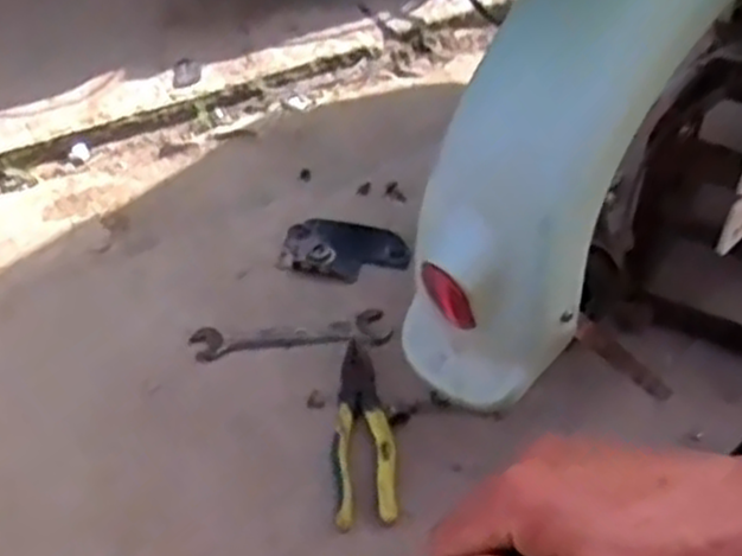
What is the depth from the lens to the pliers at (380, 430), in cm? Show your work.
Edges: (348, 341), (352, 525)
Actual size across the line of sight ≈ 16.7 cm
Size in pixels = sqrt((352 - 348)^2 + (525 - 341)^2) = 184 px
Focal length ≈ 900 px
Depth = focal length * actual size / size in pixels = 900 * 16.7 / 184 = 81.7 cm
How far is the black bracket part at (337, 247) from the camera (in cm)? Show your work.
Edges: (284, 238), (408, 264)
Actual size across the line of sight ≈ 13.7 cm
Size in pixels = sqrt((408 - 284)^2 + (264 - 238)^2) = 127 px
Depth = focal length * actual size / size in pixels = 900 * 13.7 / 127 = 97.1 cm
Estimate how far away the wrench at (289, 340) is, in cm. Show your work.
Edges: (197, 347), (393, 329)
Actual size across the line of sight ≈ 19.4 cm
Size in pixels = sqrt((393 - 197)^2 + (347 - 329)^2) = 197 px
Depth = focal length * actual size / size in pixels = 900 * 19.4 / 197 = 88.6 cm
